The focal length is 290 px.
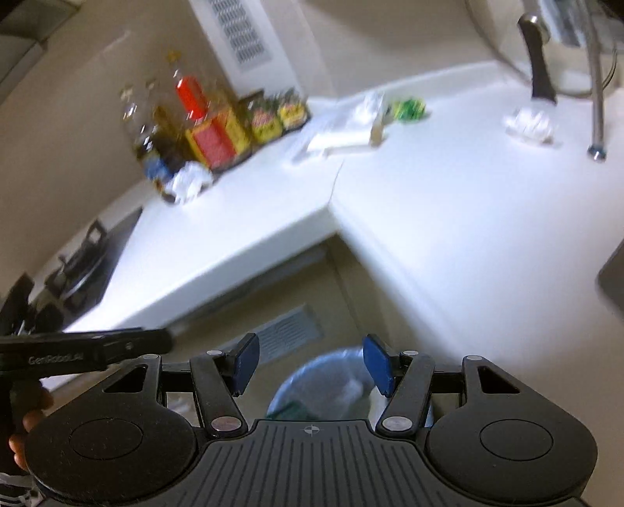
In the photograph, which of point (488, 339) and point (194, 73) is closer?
point (488, 339)

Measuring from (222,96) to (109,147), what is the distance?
1.421 feet

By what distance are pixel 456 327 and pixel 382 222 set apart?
0.13m

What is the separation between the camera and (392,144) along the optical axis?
37.8 cm

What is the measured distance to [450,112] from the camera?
41.1cm

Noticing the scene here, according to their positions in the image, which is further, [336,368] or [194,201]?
[194,201]

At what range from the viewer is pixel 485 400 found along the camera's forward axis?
59 mm

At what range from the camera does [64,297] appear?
484 mm

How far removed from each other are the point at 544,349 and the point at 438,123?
39.2 centimetres

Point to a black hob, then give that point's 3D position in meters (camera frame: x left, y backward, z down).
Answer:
(90, 269), at (0.480, -0.507, 0.001)

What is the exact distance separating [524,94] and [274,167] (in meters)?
0.54

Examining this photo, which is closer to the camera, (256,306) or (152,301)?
(152,301)

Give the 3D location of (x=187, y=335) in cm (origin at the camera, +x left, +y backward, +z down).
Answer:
(17.4, -38.3, 9.5)

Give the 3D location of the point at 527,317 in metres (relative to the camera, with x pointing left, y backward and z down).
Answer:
(-0.130, -0.139, 0.029)

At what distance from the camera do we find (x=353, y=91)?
1.469 feet

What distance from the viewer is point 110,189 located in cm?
72.6

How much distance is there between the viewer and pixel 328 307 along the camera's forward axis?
43.2cm

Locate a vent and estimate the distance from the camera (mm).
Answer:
(285,332), 436 mm

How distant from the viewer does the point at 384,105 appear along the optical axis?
42.1cm
